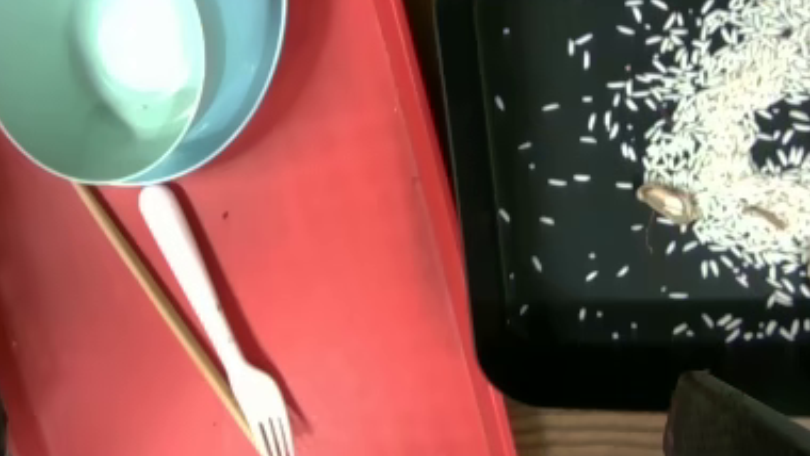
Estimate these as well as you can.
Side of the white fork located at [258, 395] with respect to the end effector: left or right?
Left
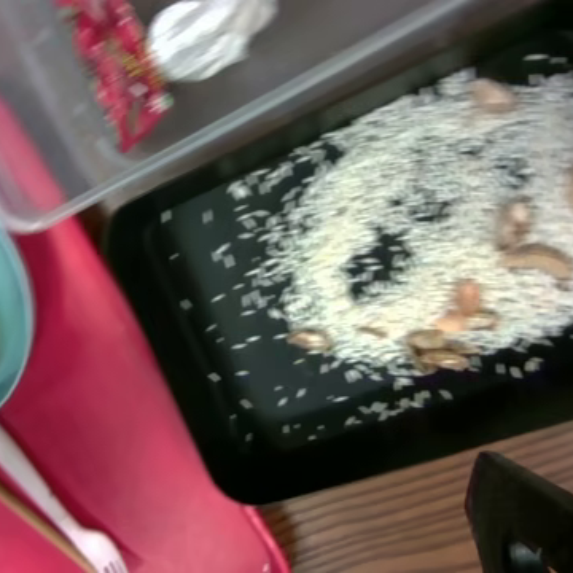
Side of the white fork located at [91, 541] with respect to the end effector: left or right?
Left
